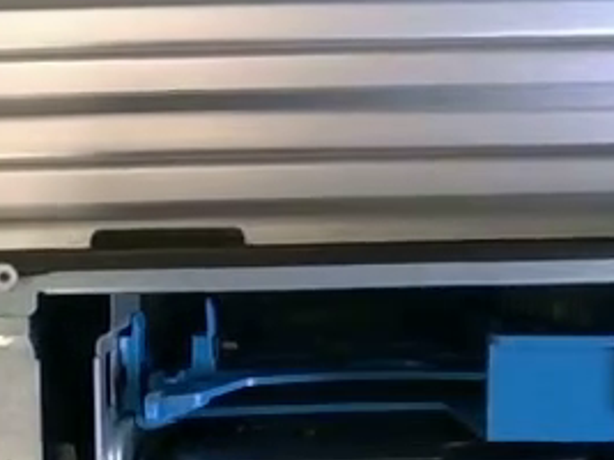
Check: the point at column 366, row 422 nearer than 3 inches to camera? no
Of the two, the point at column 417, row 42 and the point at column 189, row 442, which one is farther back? the point at column 417, row 42
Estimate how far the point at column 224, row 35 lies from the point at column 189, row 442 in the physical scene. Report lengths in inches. ~7.2 inches
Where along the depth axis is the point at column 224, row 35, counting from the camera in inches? ~13.3 inches
